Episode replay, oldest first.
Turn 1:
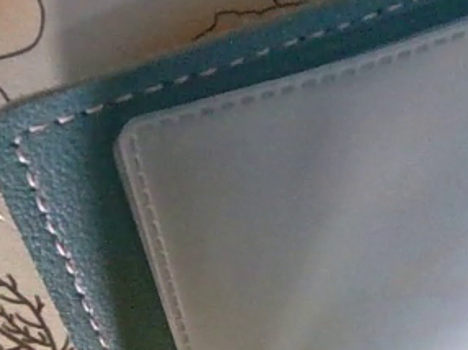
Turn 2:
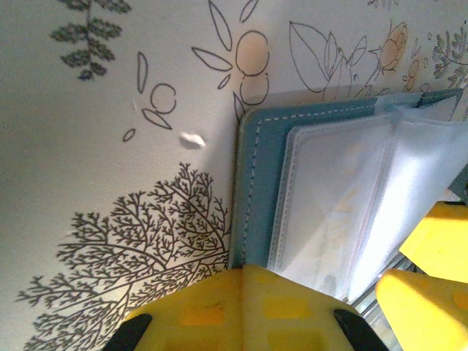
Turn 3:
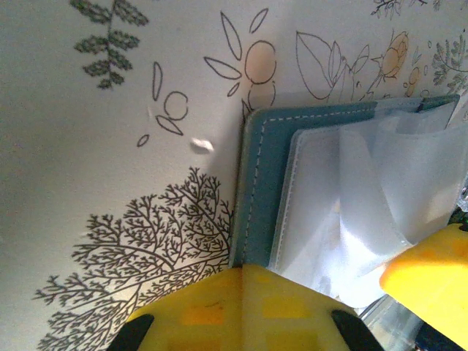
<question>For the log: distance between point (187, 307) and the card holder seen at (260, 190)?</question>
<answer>Close to 0.036 meters.</answer>
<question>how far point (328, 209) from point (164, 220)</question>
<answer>My estimate is 0.062 meters.</answer>
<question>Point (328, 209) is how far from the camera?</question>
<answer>Roughly 0.104 meters from the viewpoint.</answer>
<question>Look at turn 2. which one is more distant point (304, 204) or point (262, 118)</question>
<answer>That's point (304, 204).</answer>
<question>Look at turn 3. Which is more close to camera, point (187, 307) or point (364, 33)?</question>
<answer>The nearer one is point (187, 307).</answer>
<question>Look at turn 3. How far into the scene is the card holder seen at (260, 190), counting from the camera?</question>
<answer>The depth is 0.082 meters.</answer>
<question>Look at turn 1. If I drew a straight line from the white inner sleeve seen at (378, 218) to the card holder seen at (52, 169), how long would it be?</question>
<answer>Roughly 0.043 meters in a straight line.</answer>
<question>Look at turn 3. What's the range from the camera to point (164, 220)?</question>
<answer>Close to 0.069 meters.</answer>
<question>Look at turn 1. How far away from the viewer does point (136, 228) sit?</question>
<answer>0.076 meters, roughly.</answer>
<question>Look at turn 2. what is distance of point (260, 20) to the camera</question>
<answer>About 0.064 meters from the camera.</answer>
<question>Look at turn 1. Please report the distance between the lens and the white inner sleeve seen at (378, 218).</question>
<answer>0.086 meters.</answer>
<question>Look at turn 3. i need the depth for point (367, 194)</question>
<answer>Roughly 0.104 meters from the viewpoint.</answer>
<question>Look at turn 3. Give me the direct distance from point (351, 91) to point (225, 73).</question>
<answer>About 0.056 meters.</answer>
